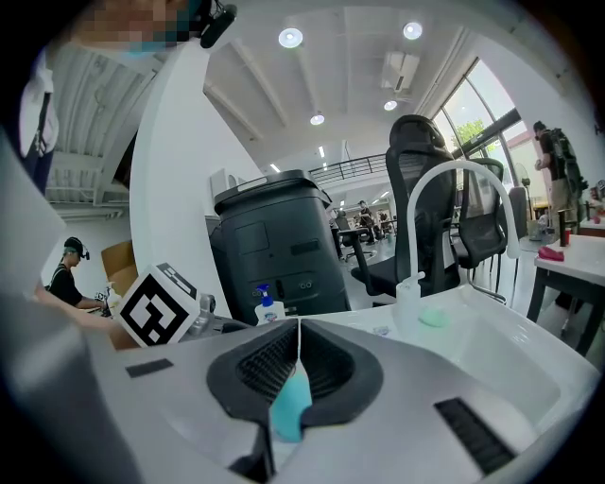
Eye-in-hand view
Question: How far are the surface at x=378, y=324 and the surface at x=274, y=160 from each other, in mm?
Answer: 5902 millimetres

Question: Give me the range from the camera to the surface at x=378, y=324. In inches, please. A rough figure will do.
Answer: 12 inches

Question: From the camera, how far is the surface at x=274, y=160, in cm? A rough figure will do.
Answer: 492 centimetres

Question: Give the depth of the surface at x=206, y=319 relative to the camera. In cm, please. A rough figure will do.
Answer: 13 centimetres

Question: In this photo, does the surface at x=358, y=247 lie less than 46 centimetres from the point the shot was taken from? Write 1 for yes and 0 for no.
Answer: 0

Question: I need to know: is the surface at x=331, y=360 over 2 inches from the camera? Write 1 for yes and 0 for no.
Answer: 1

